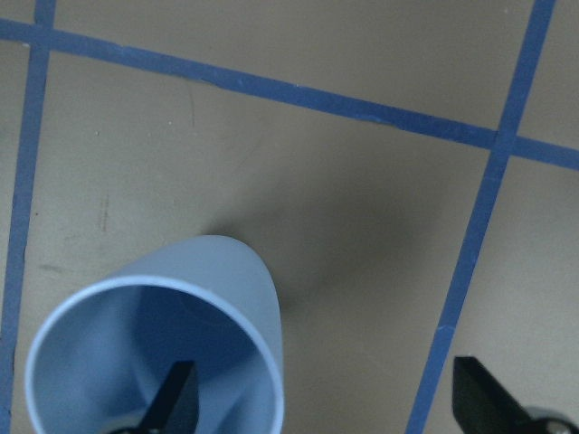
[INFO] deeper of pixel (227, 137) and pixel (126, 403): pixel (227, 137)
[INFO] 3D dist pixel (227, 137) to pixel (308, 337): 11.5 centimeters
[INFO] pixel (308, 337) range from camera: 23.0 centimeters
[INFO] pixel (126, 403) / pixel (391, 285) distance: 13.7 centimeters
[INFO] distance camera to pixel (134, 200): 21.8 centimeters
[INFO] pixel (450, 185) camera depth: 21.3 centimeters
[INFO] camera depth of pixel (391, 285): 22.3 centimeters
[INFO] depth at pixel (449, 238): 21.8 centimeters
